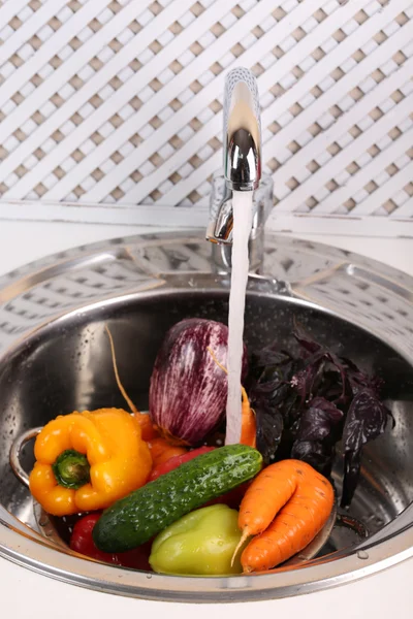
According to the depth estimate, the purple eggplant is 43 in from the camera.
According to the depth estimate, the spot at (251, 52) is 49 in from the camera.
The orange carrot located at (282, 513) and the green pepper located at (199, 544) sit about 3 in from each other.
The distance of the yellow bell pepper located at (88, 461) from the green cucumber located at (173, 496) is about 4 in.
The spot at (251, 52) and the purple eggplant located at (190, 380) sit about 14 in from each other.
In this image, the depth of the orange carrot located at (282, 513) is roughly 38 in.
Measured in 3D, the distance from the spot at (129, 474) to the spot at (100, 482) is 1 in.
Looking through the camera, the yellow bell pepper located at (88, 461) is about 41 in away.
